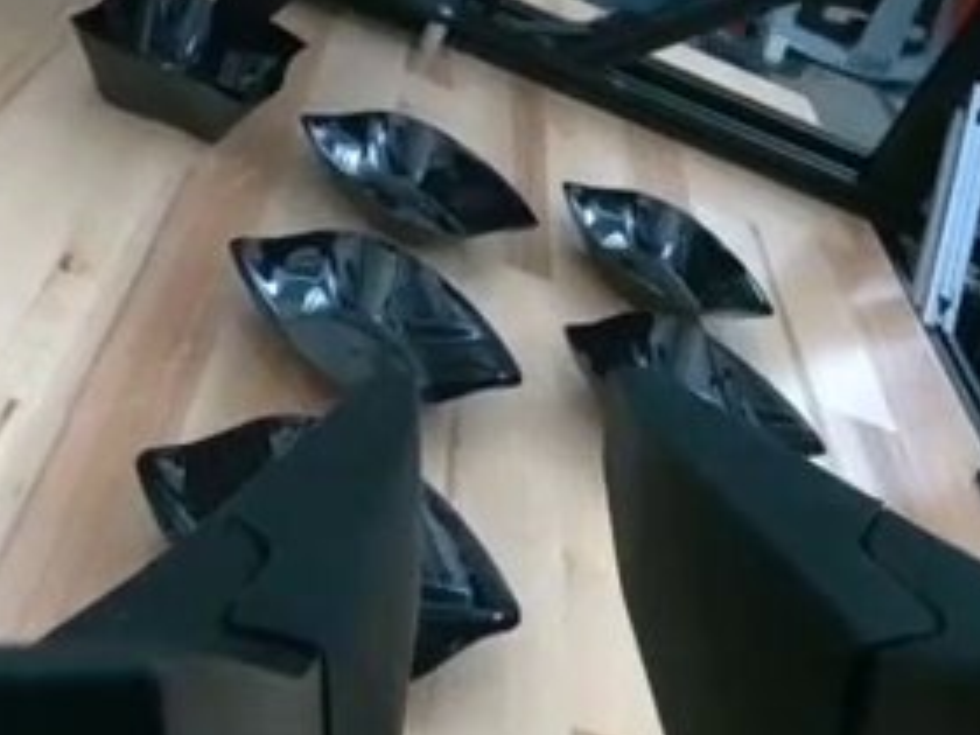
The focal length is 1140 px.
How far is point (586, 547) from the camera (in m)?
0.381
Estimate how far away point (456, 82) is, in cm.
64.2
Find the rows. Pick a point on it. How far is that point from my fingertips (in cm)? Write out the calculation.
Where the fingertips would meet: pixel (523, 427), depth ≈ 11.0 cm
Rows: pixel (159, 75), depth ≈ 47.3 cm
Forward = object depth - fingertip depth = 47.3 - 11.0 = 36.3 cm
Right of the fingertips ≈ -11.8 cm
Down from the fingertips ≈ -8.3 cm
Total distance = √(forward² + right² + down²) = √(36.3² + (-11.8)² + (-8.3)²) = 39.1 cm
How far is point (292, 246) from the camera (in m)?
0.411
